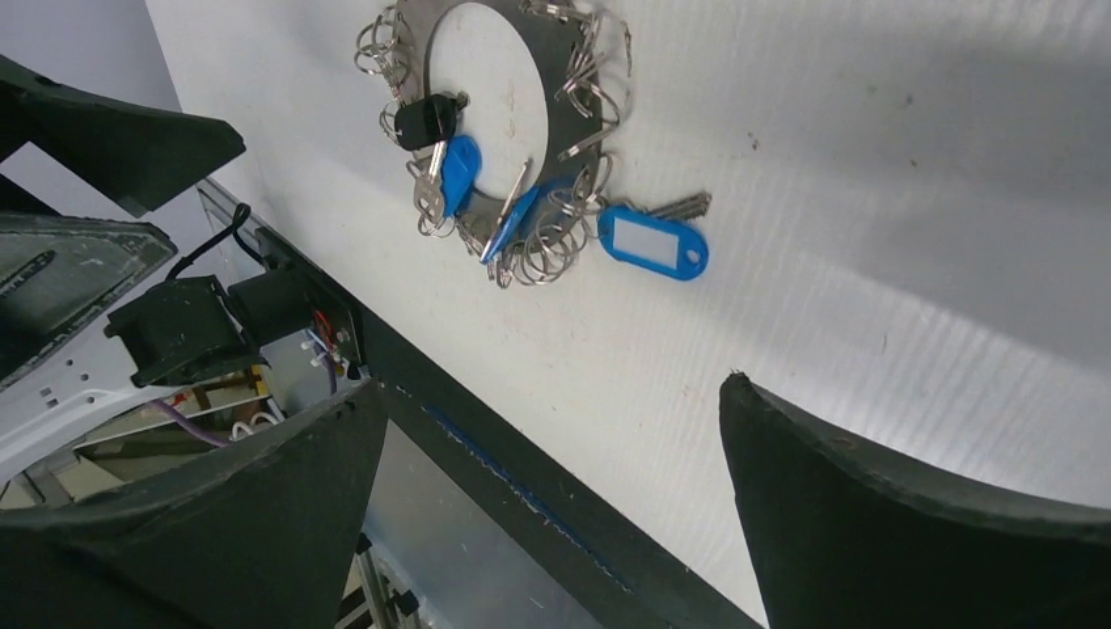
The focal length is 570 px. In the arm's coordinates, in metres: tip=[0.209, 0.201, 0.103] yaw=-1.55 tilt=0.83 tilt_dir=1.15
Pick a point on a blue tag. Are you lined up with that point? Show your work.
Blue tag: at (660, 245)
Where the gripper would land, going straight down: (727, 275)
Error right in the image ≈ -0.027 m
Error up in the image ≈ 0.005 m
Image right, in the arm's axes = (cos(yaw), sin(yaw)) = (cos(-1.55), sin(-1.55)) = (0.021, -1.000)
Image up, in the arm's axes = (-sin(yaw), cos(yaw)) = (1.000, 0.021)
Move = error right × image right + error up × image up = -0.027 × (0.021, -1.000) + 0.005 × (1.000, 0.021) = (0.004, 0.027) m
New position = tip + move = (0.209, 0.201) + (0.004, 0.027) = (0.213, 0.228) m
Length of the move = √(0.004² + 0.027²) = 0.027 m
Lined up (within 0.02 m)? 0.027 ≥ 0.02, so no
